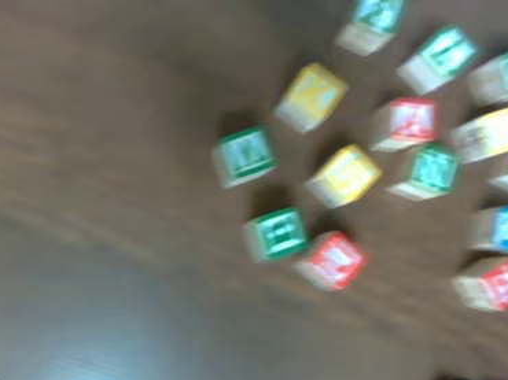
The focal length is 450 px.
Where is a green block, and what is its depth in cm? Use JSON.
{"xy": [246, 159], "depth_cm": 30.6}
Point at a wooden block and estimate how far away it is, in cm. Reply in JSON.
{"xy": [316, 91], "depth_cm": 31.2}
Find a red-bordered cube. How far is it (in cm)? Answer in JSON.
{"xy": [334, 261], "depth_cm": 31.0}
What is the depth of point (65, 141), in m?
0.325
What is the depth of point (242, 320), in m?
0.334
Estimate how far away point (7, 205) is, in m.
0.320
